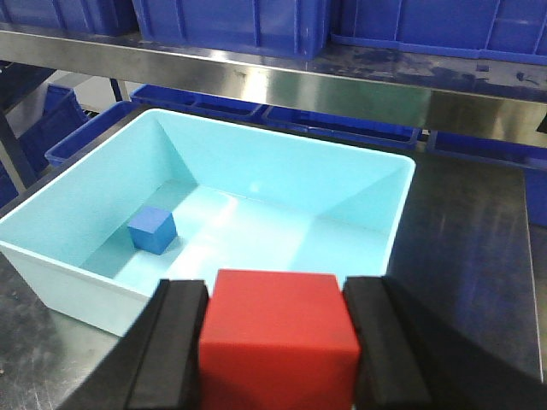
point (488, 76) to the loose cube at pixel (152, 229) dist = 48 cm.
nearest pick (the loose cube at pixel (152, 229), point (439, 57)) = The loose cube at pixel (152, 229).
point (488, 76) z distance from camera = 58 cm.
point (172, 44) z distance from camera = 69 cm.
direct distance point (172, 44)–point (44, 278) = 46 cm.
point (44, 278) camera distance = 36 cm.
